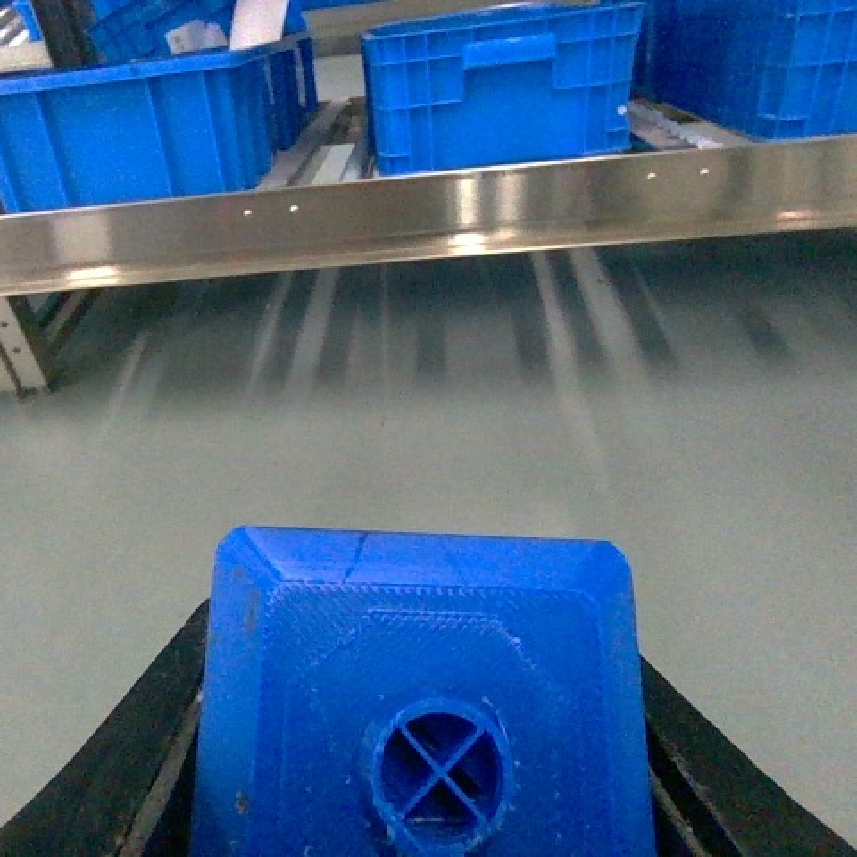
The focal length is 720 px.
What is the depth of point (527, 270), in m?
1.412
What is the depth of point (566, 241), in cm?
84.9
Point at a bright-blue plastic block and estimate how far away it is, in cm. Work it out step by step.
Location: (420, 695)
Endpoints: (204, 692), (640, 692)
Apparent span = 640 - 204 = 436 px
True span ~ 4.1 cm
Depth = focal length * true span / apparent span = 720 * 4.1 / 436 = 6.8 cm
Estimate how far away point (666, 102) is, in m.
1.181
